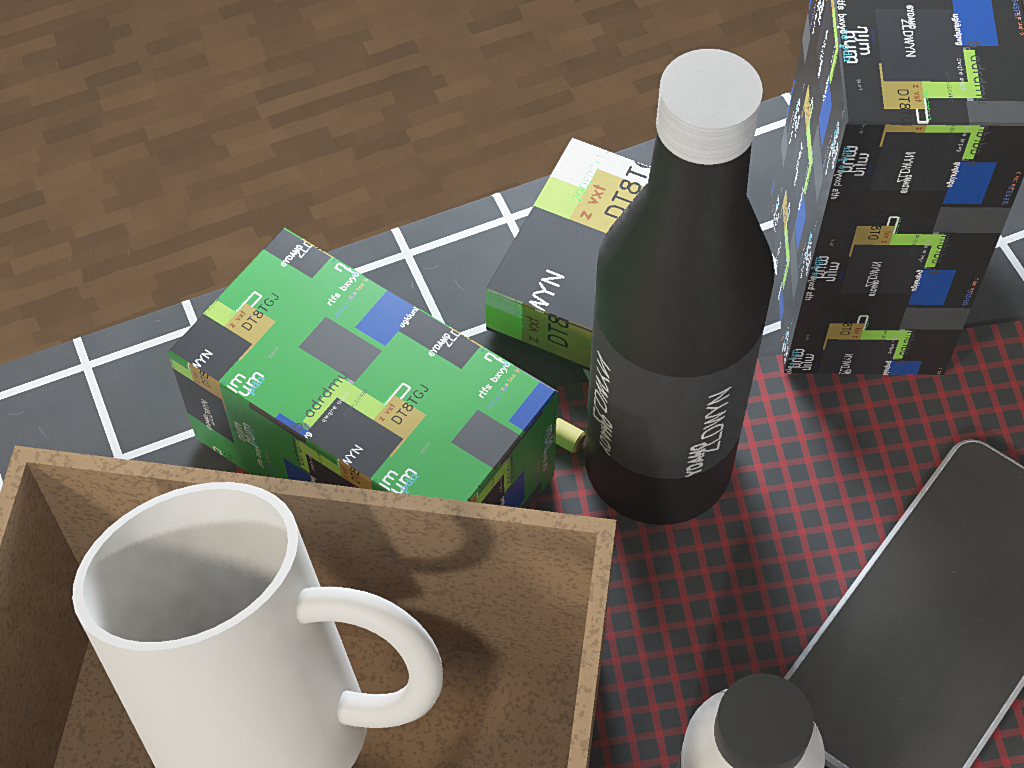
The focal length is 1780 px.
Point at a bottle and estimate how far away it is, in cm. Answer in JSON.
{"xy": [681, 303], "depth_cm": 57.7}
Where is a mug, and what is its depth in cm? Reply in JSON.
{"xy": [251, 662], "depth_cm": 50.0}
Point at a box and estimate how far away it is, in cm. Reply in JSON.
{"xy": [359, 388], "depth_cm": 65.8}
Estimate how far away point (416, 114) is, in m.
1.988
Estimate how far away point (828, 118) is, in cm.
63.5
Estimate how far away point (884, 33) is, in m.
0.618
